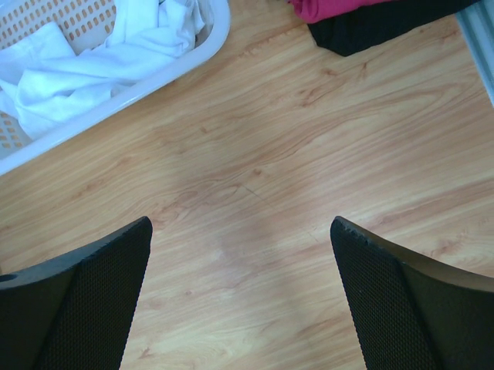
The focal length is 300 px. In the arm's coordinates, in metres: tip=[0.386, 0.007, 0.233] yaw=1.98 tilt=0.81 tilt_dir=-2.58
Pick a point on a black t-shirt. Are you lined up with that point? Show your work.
Black t-shirt: pixel (379, 31)
Spot straight below the gripper: (271, 189)
Error right in the image ≈ 0.112 m
Error up in the image ≈ 0.167 m
Image right, in the arm's axes = (cos(yaw), sin(yaw)) = (cos(1.98), sin(1.98)) = (-0.398, 0.917)
Image up, in the arm's axes = (-sin(yaw), cos(yaw)) = (-0.917, -0.398)
Move = error right × image right + error up × image up = 0.112 × (-0.398, 0.917) + 0.167 × (-0.917, -0.398) = (-0.198, 0.036) m
New position = tip + move = (0.386, 0.007) + (-0.198, 0.036) = (0.188, 0.043) m
Distance to move = √((-0.198)² + 0.036²) = 0.201 m
Lined up (within 0.02 m)? 0.201 ≥ 0.02, so no
